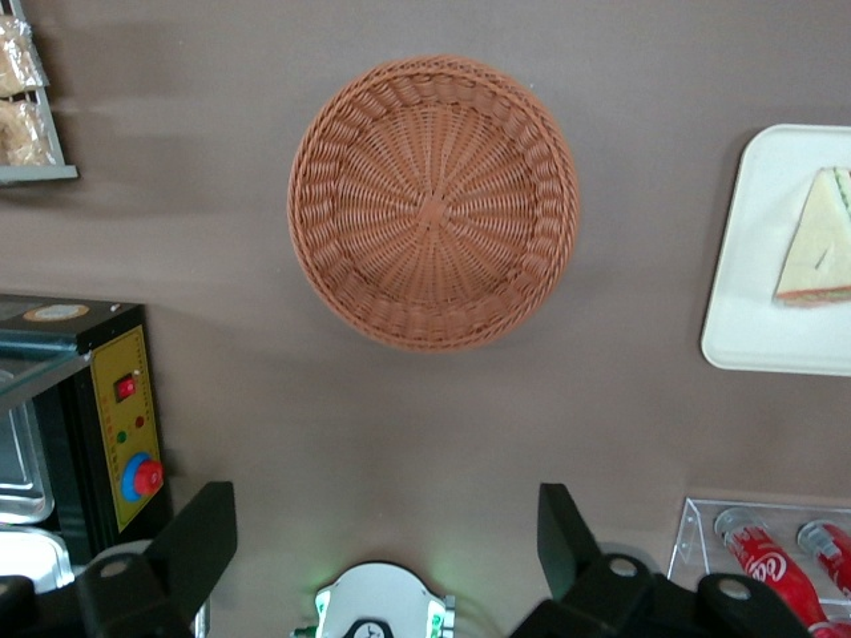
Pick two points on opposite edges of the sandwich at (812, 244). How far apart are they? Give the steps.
Real span ≈ 13.1 cm
Opposite edges: (812, 185), (812, 305)
Span in pixels = 305 - 185 = 120 px
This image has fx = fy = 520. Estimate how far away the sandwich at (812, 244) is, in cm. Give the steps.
Depth = focal length × real span / span in pixels = 520 × 13.1 / 120 = 56.8 cm
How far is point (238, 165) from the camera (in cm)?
57.1
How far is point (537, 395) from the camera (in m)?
0.635
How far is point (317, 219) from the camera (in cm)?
55.2
